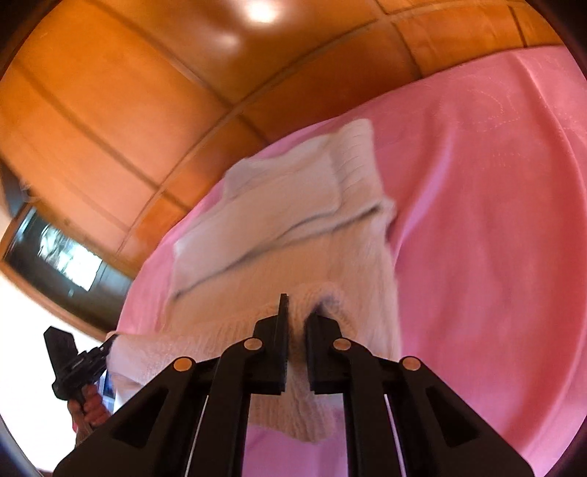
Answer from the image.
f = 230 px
How far from the camera would you say the point at (131,248) is in centimetres? A rough figure will do.
Answer: 87 centimeters
For the point at (318,80) and the point at (162,292), which is farther from the camera?
Answer: the point at (162,292)
hey which is further back, the point at (293,179) or the point at (362,199)
Answer: the point at (293,179)
whats closer to the camera the point at (473,176) or the point at (470,350)
Answer: the point at (470,350)
